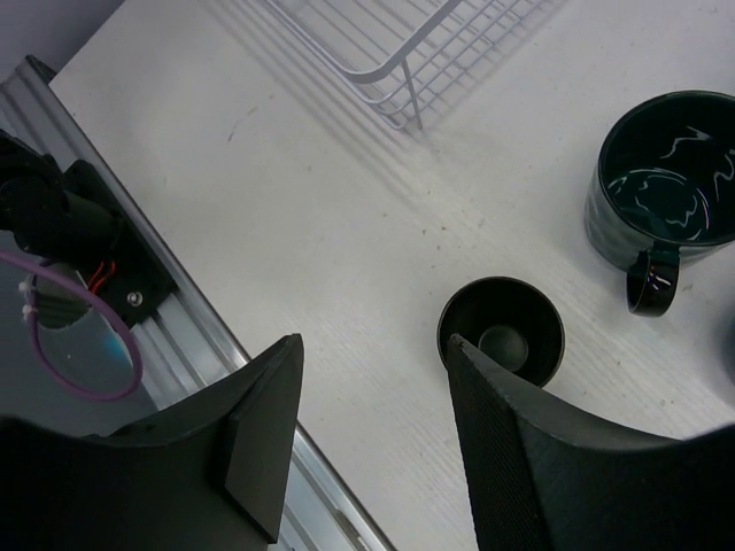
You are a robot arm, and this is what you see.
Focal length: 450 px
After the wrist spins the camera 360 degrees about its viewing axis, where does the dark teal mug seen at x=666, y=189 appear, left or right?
right
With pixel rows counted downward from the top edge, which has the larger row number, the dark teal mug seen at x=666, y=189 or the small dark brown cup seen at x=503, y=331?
the small dark brown cup
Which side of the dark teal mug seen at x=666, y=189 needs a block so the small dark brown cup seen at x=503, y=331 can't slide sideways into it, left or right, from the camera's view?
left
